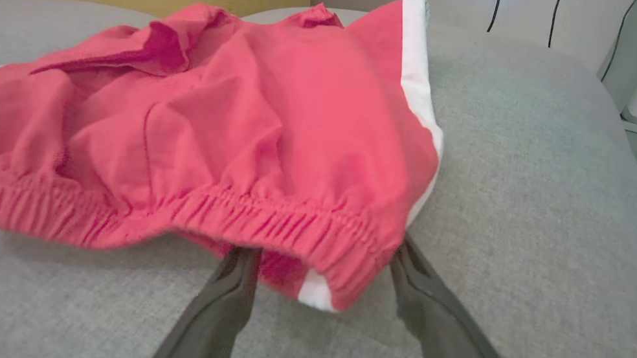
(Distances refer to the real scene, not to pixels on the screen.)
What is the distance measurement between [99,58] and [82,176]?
85 millimetres

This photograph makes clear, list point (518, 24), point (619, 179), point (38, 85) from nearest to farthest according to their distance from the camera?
point (38, 85) < point (619, 179) < point (518, 24)

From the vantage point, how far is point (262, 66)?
0.184 metres

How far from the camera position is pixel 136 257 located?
0.116 meters

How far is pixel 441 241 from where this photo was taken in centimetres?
13.3

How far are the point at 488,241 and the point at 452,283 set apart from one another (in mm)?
33

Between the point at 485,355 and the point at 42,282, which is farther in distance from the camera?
the point at 42,282

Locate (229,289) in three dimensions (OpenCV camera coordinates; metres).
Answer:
(-0.022, 0.027, 0.076)

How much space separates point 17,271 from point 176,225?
0.068 metres

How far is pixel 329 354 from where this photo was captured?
9.4 centimetres

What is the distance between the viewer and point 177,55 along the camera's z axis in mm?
191

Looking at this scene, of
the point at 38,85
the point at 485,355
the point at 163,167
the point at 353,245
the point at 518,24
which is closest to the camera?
the point at 485,355

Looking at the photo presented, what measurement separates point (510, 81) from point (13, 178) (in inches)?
13.29

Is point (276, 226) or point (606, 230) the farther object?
point (606, 230)

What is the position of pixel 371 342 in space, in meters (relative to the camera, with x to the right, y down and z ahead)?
(0.018, 0.053, 0.098)

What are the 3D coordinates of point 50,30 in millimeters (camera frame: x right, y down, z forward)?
(-379, -210, 456)

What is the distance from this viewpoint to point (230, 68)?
0.562ft

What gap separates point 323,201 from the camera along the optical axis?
9.8 cm

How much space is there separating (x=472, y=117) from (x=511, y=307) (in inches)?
5.73

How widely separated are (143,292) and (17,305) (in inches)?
1.64

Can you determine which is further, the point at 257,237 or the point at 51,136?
the point at 51,136

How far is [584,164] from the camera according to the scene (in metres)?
0.201

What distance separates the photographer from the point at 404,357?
9.5 centimetres
